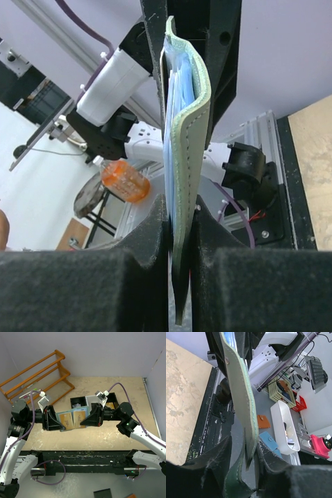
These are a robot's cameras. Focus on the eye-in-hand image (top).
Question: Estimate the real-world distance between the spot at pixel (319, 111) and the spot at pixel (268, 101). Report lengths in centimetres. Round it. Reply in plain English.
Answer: Estimated: 14 centimeters.

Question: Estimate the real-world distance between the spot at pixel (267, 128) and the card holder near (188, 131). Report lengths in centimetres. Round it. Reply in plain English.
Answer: Estimated: 69 centimeters.

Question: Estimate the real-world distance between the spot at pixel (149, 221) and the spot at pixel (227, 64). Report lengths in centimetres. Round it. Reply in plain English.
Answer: Estimated: 17 centimeters.

